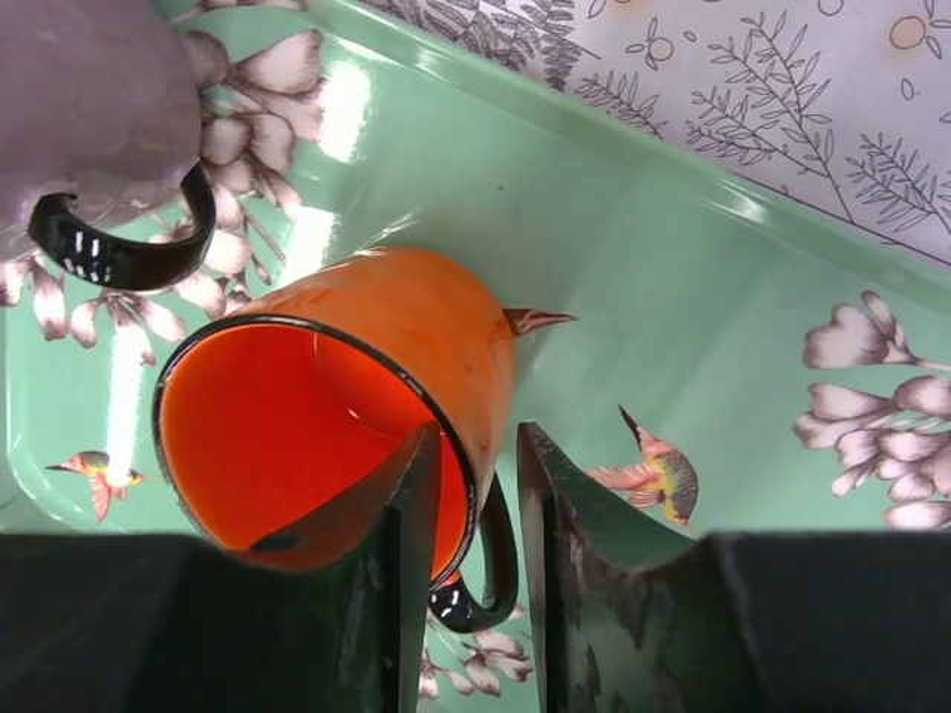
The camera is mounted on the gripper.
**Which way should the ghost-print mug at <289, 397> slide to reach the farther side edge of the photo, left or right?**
right

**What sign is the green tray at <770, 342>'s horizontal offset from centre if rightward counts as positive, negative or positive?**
positive

